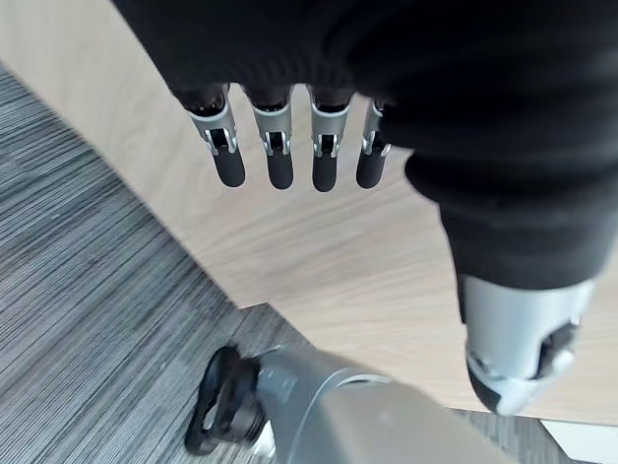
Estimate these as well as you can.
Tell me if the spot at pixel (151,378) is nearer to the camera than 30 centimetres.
no
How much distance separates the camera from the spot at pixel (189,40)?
around 6.0 centimetres
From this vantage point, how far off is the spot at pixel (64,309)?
around 49.5 centimetres
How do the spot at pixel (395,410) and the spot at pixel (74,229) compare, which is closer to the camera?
the spot at pixel (395,410)
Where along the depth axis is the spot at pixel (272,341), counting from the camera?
around 69.3 centimetres
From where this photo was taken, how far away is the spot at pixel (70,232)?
around 53.4 centimetres
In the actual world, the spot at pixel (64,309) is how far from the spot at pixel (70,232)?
around 13.2 centimetres
